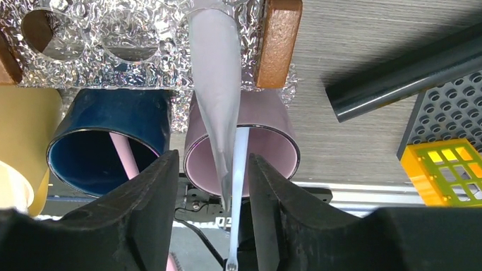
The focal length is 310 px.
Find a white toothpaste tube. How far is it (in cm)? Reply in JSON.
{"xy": [214, 58], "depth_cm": 15.0}
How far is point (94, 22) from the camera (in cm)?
17.6
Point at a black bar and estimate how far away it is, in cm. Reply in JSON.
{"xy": [425, 65], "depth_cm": 25.0}
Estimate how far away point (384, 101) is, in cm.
26.7
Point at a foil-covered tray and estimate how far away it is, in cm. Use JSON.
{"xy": [114, 22], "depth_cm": 17.7}
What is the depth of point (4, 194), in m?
0.243
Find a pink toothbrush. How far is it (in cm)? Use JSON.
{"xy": [125, 153], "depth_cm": 25.5}
